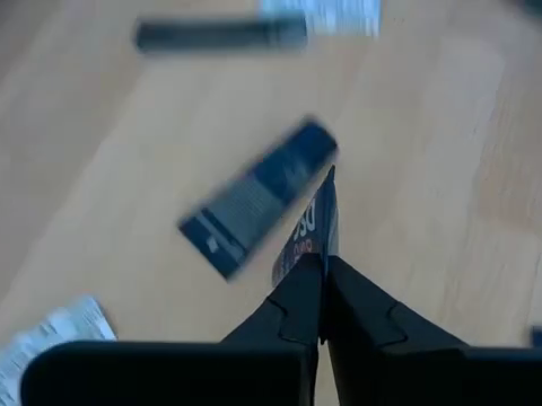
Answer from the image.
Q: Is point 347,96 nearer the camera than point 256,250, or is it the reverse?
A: point 256,250
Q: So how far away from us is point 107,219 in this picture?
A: ~22.8cm
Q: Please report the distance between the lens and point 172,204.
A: ~22.9cm
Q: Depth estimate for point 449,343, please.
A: ~5.7cm
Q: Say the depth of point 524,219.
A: ~21.4cm
